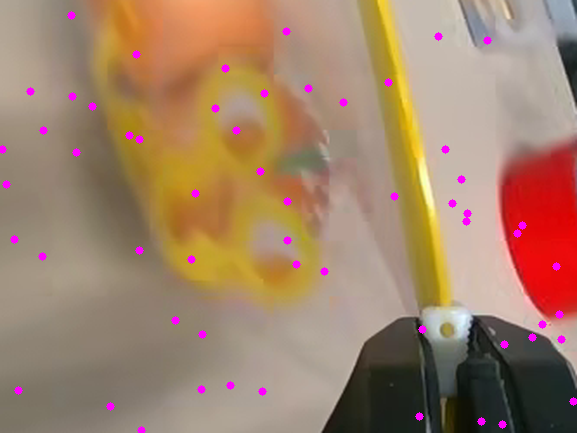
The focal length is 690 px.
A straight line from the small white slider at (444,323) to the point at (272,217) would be 8 centimeters long.
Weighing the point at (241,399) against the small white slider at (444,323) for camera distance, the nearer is the small white slider at (444,323).
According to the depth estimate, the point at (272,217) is 17 centimeters from the camera.
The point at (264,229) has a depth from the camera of 17 centimeters.
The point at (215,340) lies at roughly 19 centimeters from the camera.
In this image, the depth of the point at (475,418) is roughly 7 centimeters.
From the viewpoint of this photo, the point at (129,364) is 16 centimeters away.
